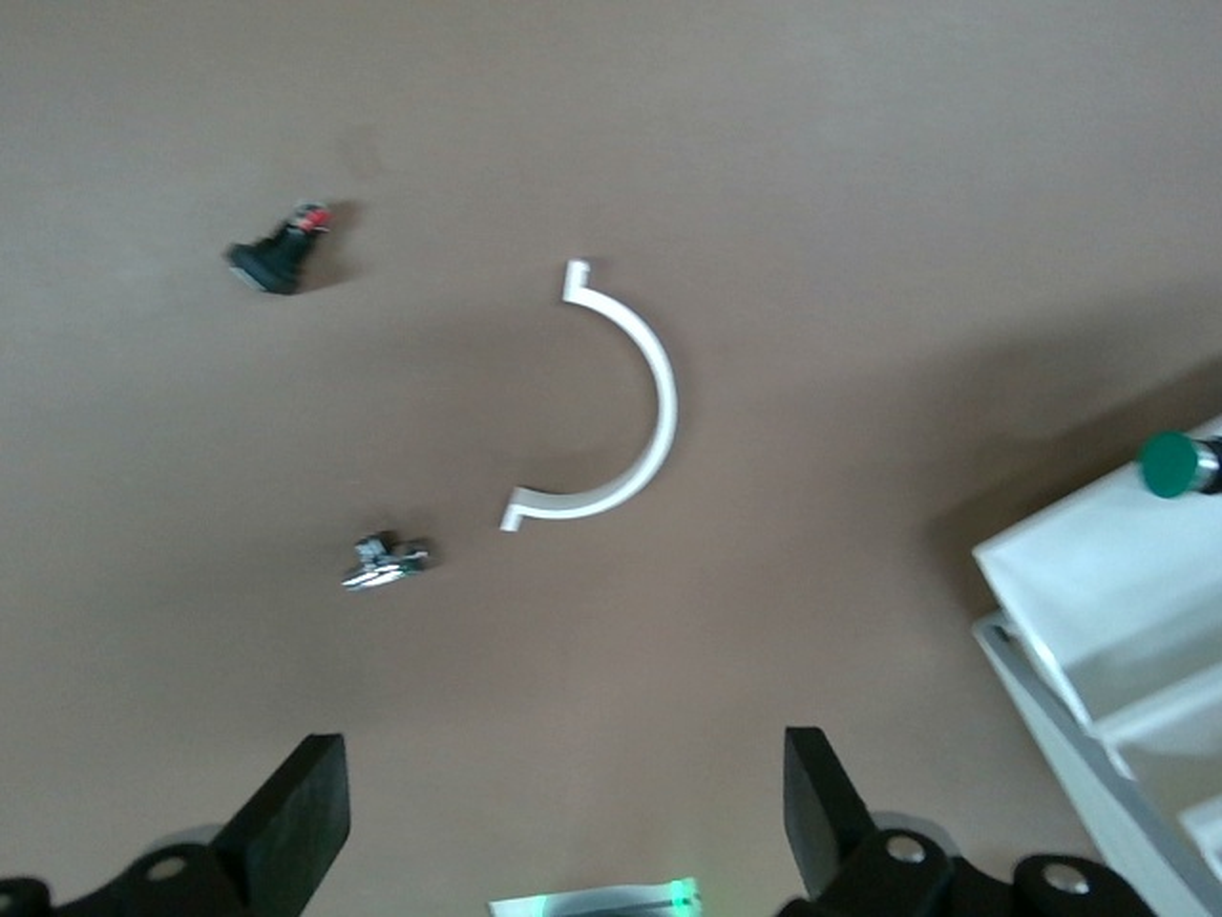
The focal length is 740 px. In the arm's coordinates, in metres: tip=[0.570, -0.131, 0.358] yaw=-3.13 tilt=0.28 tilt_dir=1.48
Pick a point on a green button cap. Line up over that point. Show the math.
Green button cap: at (1173, 469)
Where the gripper would land: (616, 366)
Offset right in the picture ≈ 0.321 m
Offset up in the picture ≈ -0.041 m
Picture right, in the arm's axes = (cos(yaw), sin(yaw)) = (cos(-3.13), sin(-3.13)) = (-1.000, -0.012)
Picture up, in the arm's axes = (-sin(yaw), cos(yaw)) = (0.012, -1.000)
Move = offset right × picture right + offset up × picture up = 0.321 × (-1.000, -0.012) + (-0.041) × (0.012, -1.000) = (-0.321, 0.037) m
Target = tip + move = (0.570, -0.131) + (-0.321, 0.037) = (0.249, -0.094) m
Distance to move = √((-0.321)² + 0.037²) = 0.323 m
Lined up already (within 0.02 m)? 0.323 ≥ 0.02, so no
